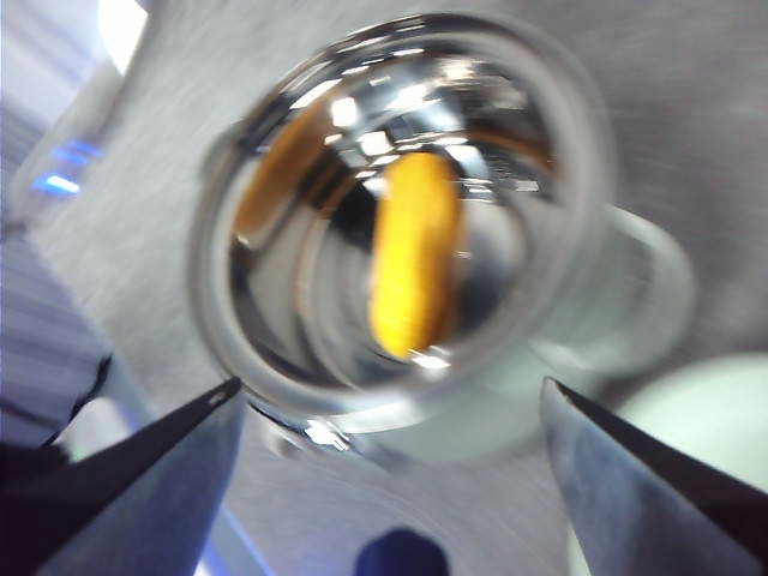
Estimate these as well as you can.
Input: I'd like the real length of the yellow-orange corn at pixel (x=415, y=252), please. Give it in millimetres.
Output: Estimated 129 mm.
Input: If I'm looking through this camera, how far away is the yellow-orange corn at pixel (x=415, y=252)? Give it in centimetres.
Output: Around 31.2 cm.
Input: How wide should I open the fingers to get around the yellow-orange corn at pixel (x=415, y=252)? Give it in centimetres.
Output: The yellow-orange corn at pixel (x=415, y=252): about 5.0 cm.
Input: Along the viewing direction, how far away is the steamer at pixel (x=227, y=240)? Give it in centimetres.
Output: Roughly 32.4 cm from the viewpoint.
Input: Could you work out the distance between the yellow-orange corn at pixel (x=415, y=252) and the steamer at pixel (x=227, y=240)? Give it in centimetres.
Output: About 11.3 cm apart.
